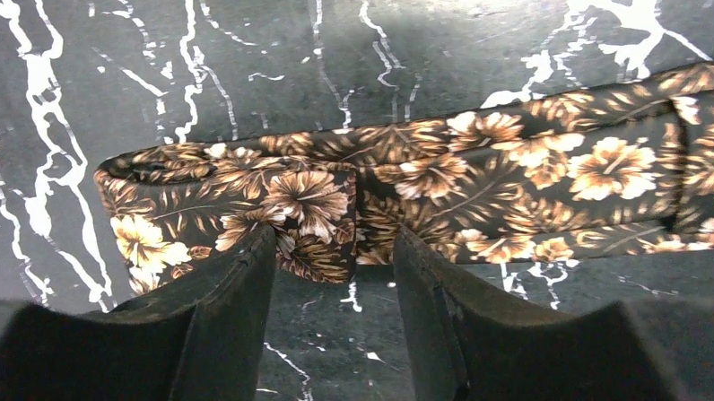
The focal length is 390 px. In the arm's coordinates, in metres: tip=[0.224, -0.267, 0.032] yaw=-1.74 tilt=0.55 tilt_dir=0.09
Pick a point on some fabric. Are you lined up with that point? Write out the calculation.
Fabric: pixel (577, 174)
Going straight down, the gripper lands at: (332, 235)
Offset right in the image ≈ 0.081 m
Offset up in the image ≈ 0.030 m
Image right, in the arm's axes = (cos(yaw), sin(yaw)) = (cos(-1.74), sin(-1.74)) = (-0.168, -0.986)
Image up, in the arm's axes = (-sin(yaw), cos(yaw)) = (0.986, -0.168)
Move = offset right × image right + offset up × image up = 0.081 × (-0.168, -0.986) + 0.030 × (0.986, -0.168) = (0.016, -0.085) m
Target = tip + move = (0.224, -0.267) + (0.016, -0.085) = (0.240, -0.352) m
Length of the move = √(0.016² + (-0.085)²) = 0.086 m
Lined up (within 0.02 m)? 0.086 ≥ 0.02, so no
